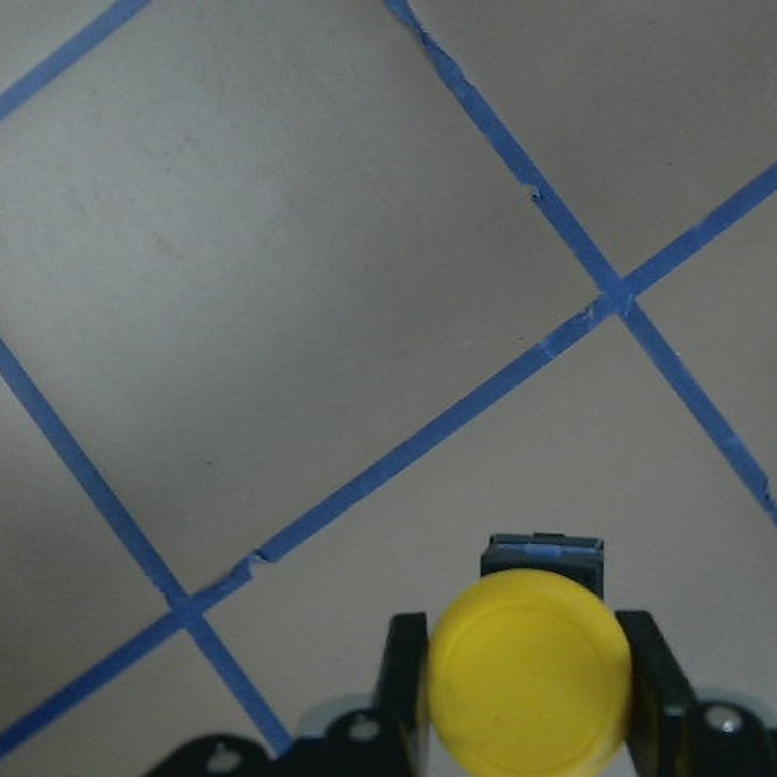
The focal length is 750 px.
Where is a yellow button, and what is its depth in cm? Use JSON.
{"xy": [528, 651], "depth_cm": 13.9}
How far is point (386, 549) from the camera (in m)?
0.341
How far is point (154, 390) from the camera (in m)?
0.345
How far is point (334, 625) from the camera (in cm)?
34.2
